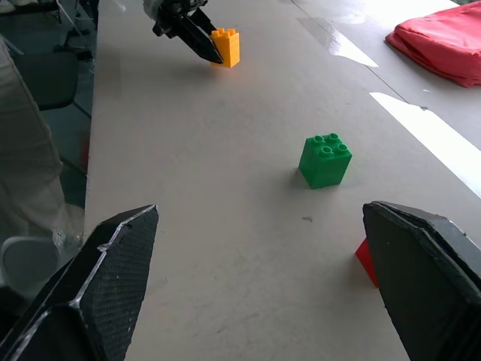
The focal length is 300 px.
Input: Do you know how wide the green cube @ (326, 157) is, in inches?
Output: 1.9in.
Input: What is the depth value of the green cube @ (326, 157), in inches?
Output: 10.0in.
